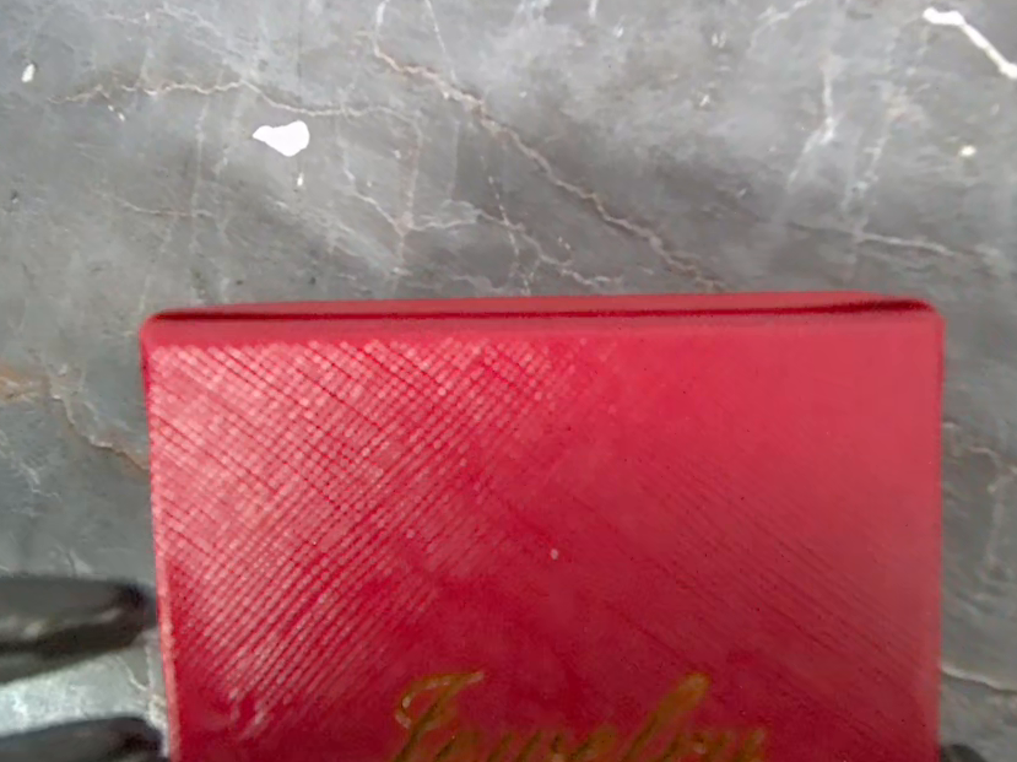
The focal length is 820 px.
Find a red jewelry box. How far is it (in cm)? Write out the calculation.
Pixel: (548, 545)
Edge pixels: (168, 679), (937, 679)
Apparent span = 937 - 168 = 769 px
Real span ≈ 8.0 cm
Depth = focal length × real span / apparent span = 820 × 8.0 / 769 = 8.5 cm
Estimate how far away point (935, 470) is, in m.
0.086
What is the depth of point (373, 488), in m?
0.084
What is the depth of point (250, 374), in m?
0.083
